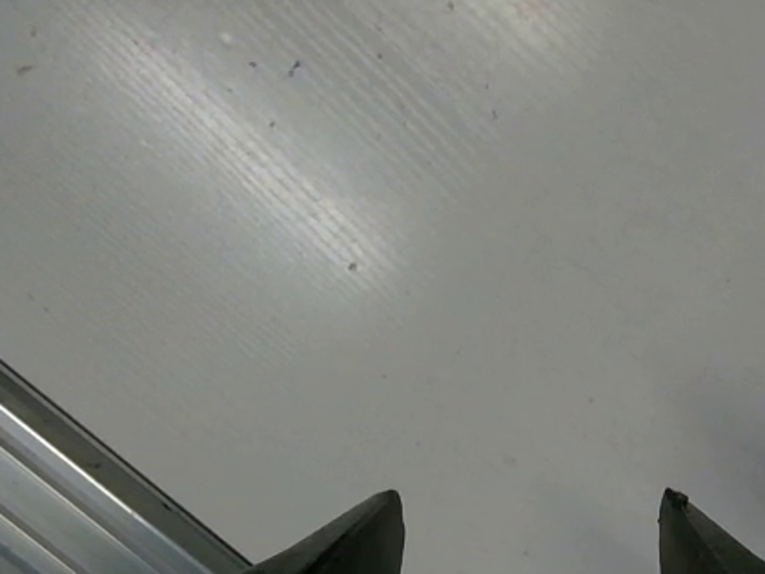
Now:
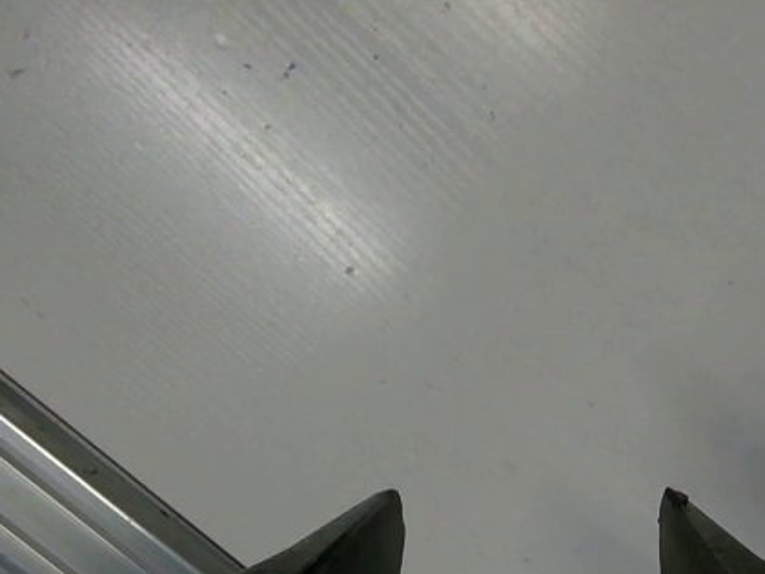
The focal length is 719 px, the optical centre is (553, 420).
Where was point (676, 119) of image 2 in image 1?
[675, 119]
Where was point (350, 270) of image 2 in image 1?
[353, 266]
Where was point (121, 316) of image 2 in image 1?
[125, 310]
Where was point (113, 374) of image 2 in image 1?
[117, 368]
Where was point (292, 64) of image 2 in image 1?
[297, 63]
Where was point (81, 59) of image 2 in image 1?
[87, 56]
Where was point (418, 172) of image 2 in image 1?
[420, 170]
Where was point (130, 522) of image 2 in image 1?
[133, 515]
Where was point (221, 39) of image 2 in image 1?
[226, 37]
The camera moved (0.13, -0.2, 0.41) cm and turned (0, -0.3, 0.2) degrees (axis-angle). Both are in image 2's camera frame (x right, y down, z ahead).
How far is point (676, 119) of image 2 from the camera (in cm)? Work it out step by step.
Match in image 1: (675, 119)
Lens distortion: small
Without the rotation = (675, 119) rotated by (0, 0.3, -0.2) degrees = (678, 118)
Parallax in x = 678 - 676 = 2 px, too small to triangulate
Depth by eye ≈ 25.4 cm
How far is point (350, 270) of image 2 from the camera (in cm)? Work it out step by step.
Match in image 1: (353, 266)
Lens distortion: small
Without the rotation = (353, 266) rotated by (0, 0.3, -0.2) degrees = (357, 267)
Parallax in x = 357 - 350 = 7 px, too small to triangulate
Depth by eye ≈ 28.1 cm
